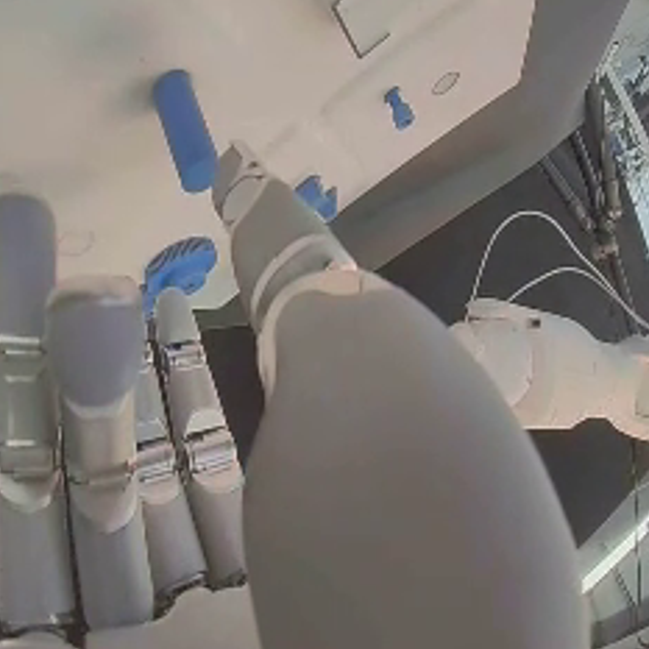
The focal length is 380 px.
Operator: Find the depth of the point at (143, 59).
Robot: 127 mm
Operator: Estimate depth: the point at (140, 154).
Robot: 171 mm
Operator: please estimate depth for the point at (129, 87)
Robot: 134 mm
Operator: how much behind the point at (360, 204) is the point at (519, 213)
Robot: 303 mm
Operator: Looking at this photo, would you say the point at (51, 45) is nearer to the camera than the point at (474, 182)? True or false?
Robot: true
